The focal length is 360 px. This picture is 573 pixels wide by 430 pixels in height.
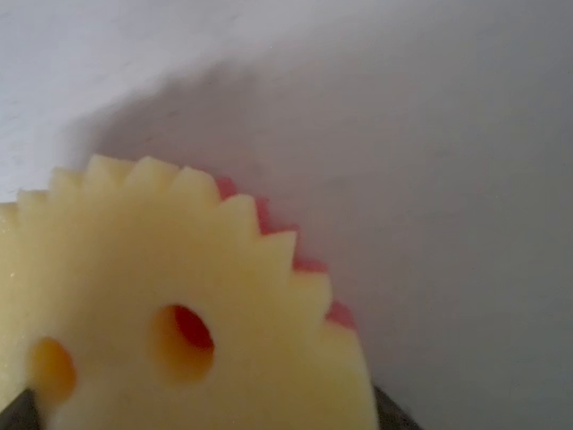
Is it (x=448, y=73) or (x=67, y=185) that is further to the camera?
(x=448, y=73)

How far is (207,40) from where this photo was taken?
0.103 metres

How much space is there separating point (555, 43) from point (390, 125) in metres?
0.038

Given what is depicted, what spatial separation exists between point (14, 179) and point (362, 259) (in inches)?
4.71

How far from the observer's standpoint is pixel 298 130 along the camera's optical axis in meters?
0.104

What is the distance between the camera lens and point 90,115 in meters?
0.107

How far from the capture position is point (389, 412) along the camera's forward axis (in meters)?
0.093

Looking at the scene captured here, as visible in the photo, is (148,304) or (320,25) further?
(320,25)

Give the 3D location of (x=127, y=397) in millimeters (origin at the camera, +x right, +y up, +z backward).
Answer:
(-34, -37, -73)

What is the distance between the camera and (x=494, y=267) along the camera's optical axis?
10.4cm

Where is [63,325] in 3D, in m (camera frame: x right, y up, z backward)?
(-0.051, -0.024, -0.073)

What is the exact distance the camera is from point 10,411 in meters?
0.071

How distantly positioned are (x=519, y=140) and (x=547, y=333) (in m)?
0.044

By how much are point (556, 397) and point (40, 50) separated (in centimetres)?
17.4

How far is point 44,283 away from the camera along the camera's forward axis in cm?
7.4

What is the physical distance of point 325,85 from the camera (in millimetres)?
103

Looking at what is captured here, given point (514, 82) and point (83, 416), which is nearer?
point (83, 416)
